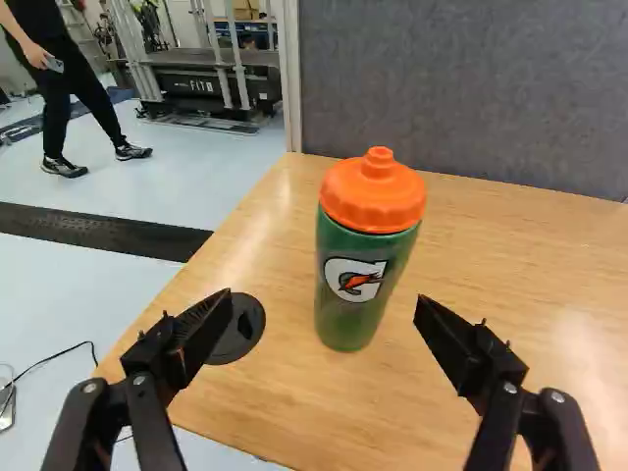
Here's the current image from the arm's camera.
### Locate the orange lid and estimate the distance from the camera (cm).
(374, 195), 13.5 centimeters

